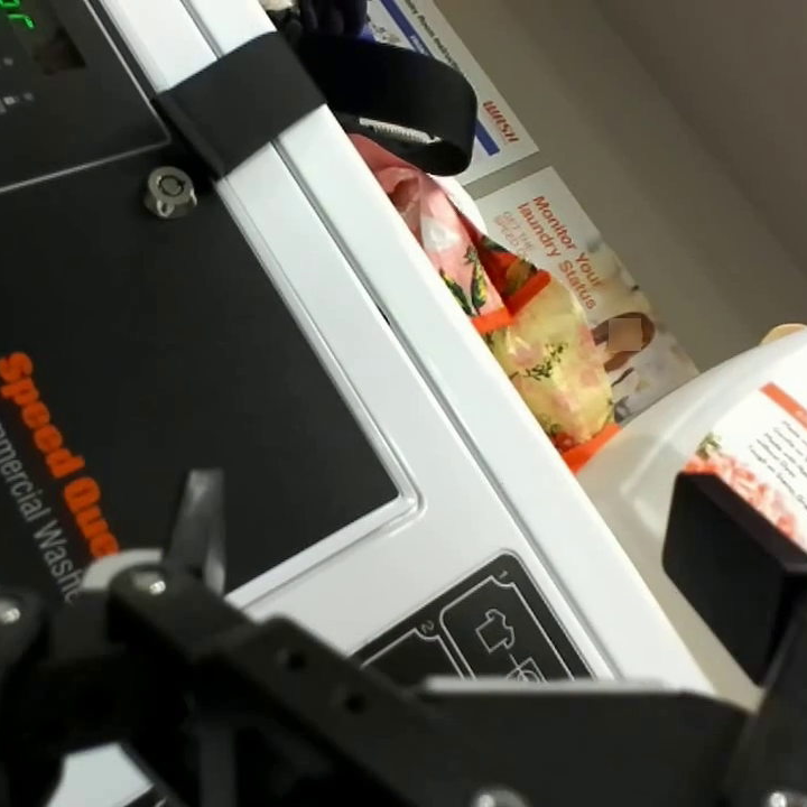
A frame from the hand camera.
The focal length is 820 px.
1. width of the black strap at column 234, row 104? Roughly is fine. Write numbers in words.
four centimetres
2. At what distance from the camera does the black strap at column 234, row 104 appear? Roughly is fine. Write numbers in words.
thirty-four centimetres
